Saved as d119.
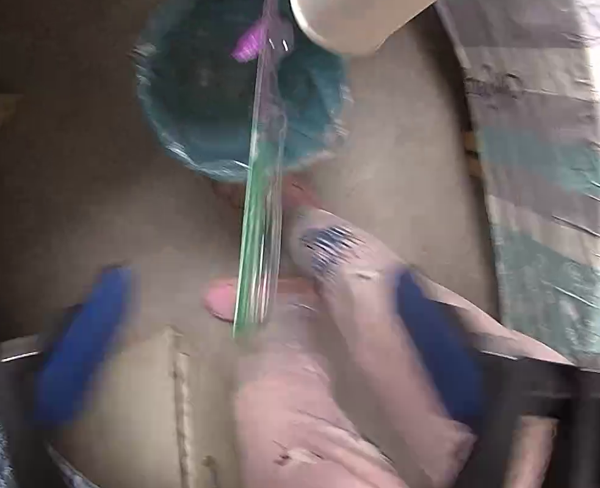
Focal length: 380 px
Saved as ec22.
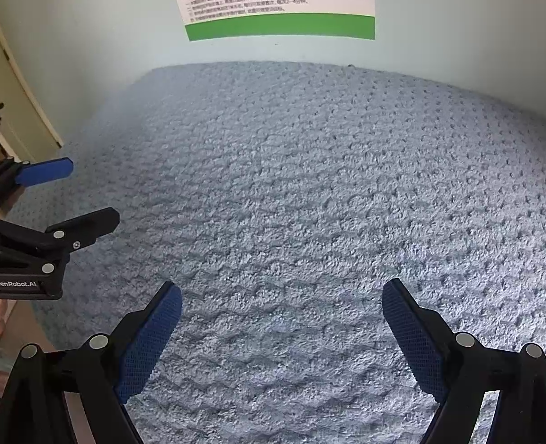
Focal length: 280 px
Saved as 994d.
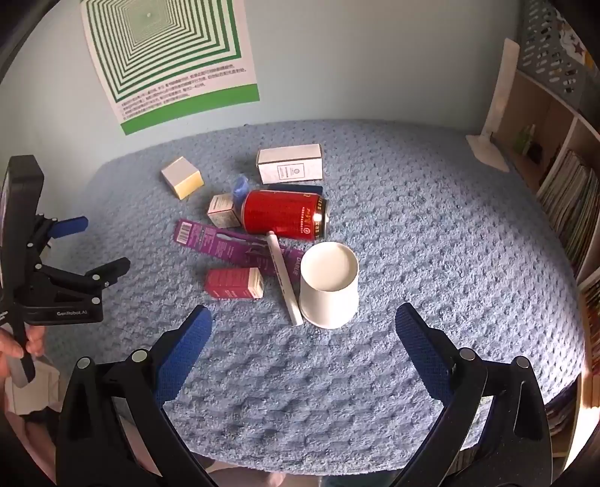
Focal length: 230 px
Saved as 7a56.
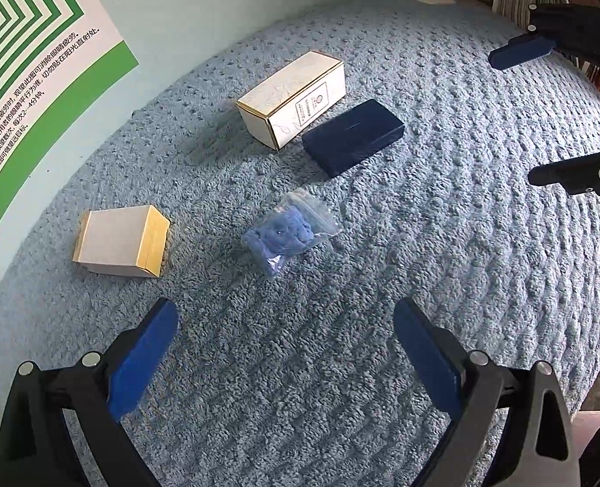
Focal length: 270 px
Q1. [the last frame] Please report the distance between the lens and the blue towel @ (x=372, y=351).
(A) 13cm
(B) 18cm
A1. B

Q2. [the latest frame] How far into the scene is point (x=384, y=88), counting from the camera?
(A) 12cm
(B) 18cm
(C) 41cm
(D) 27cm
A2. D

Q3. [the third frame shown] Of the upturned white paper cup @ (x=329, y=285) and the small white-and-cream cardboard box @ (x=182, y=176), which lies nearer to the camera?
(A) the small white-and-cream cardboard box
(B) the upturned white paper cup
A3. B

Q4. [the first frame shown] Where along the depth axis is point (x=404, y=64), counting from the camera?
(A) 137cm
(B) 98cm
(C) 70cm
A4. C

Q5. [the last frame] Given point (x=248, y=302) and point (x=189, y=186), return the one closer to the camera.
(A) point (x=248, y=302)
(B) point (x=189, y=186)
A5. A

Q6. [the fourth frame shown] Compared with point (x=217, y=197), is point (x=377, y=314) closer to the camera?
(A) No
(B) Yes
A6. B

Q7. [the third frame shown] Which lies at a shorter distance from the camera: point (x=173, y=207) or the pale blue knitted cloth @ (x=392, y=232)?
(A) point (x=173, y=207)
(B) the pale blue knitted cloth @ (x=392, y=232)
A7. B

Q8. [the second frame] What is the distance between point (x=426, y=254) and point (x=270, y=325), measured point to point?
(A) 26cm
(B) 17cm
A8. B

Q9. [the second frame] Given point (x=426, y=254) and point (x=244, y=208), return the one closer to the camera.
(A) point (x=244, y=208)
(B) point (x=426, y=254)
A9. B

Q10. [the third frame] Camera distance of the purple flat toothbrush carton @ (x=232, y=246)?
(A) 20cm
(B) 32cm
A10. B

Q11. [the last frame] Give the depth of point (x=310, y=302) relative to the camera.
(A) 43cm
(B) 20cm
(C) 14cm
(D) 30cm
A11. B

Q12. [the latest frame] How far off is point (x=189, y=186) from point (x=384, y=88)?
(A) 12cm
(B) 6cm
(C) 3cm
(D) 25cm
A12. D

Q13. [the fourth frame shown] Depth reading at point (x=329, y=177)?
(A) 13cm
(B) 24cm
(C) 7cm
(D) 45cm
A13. B

